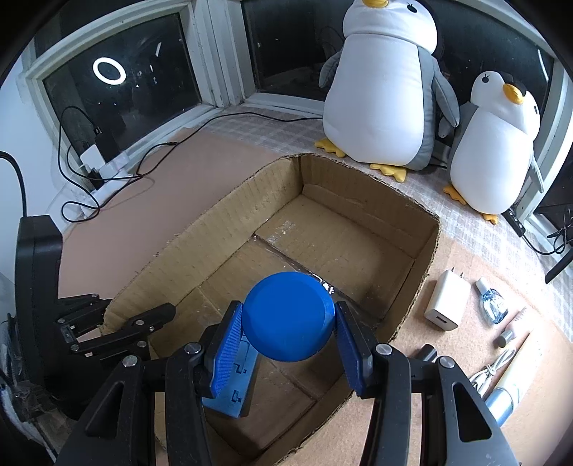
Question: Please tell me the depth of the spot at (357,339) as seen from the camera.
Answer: 80 mm

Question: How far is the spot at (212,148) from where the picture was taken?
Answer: 367 mm

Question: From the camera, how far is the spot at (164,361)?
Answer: 67 mm

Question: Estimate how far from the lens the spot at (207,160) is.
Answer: 344 mm

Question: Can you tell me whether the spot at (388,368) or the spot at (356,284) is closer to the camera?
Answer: the spot at (388,368)

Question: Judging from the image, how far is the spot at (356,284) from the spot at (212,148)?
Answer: 347 mm

